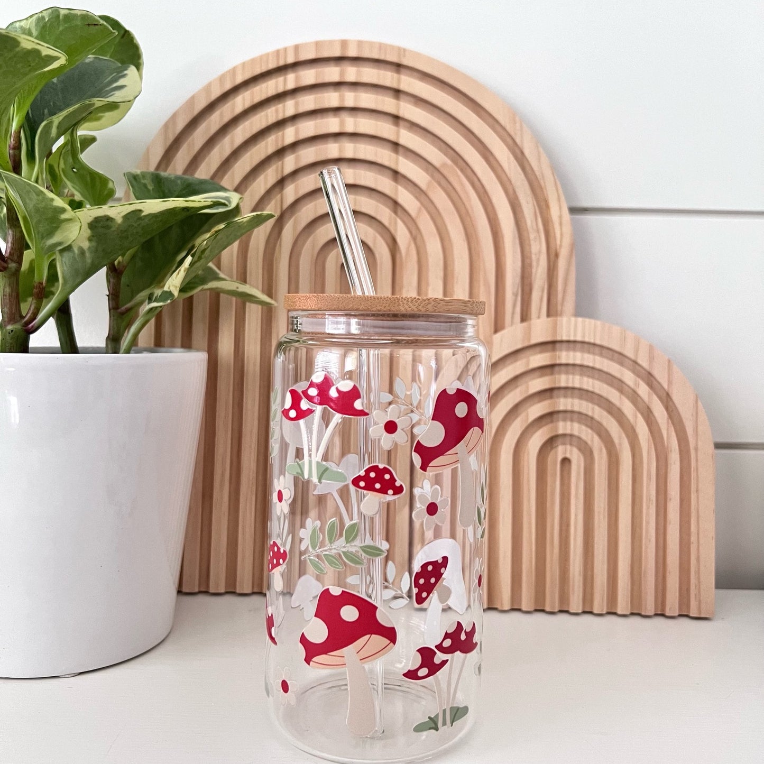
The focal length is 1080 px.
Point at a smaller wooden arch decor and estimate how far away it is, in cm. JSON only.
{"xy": [597, 476], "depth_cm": 48.9}
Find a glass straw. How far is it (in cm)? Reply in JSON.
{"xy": [372, 396], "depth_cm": 37.8}
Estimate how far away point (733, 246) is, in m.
0.519
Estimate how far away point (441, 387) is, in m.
0.382
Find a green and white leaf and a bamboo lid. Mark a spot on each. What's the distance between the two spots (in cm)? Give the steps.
Green and white leaf: at (111, 240), depth ≈ 41.1 cm
Bamboo lid: at (384, 303), depth ≈ 35.9 cm
Offset across the image ≈ 10.7 cm
Depth offset = 41.1 - 35.9 = 5.2 cm
Straight-line distance = sqrt(offset across the image^2 + depth offset^2) = sqrt(10.7^2 + 5.2^2) = 11.9 cm
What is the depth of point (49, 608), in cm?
41.1
